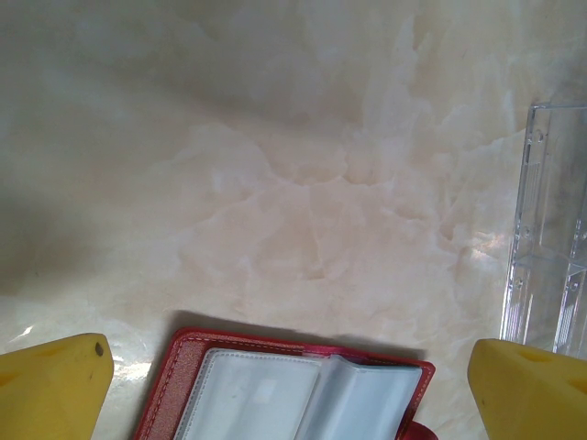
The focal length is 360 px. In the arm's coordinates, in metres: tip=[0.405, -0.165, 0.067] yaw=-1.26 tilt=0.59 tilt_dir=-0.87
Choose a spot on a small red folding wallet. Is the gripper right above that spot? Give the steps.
Small red folding wallet: pixel (188, 348)
Spot straight below the gripper: (218, 285)
Gap right in the image ≈ -0.014 m
Gap up in the image ≈ -0.020 m
Image right, in the arm's axes = (cos(yaw), sin(yaw)) = (cos(-1.26), sin(-1.26)) = (0.306, -0.952)
Image up, in the arm's axes = (-sin(yaw), cos(yaw)) = (0.952, 0.306)
Move = gap right · image right + gap up · image up = -0.014 · (0.306, -0.952) + (-0.020) · (0.952, 0.306) = (-0.023, 0.007) m
Target = tip + move = (0.405, -0.165) + (-0.023, 0.007) = (0.382, -0.158) m
Distance to move = √((-0.023)² + 0.007²) = 0.024 m
Lined up (within 0.02 m)? 0.024 ≥ 0.02, so no
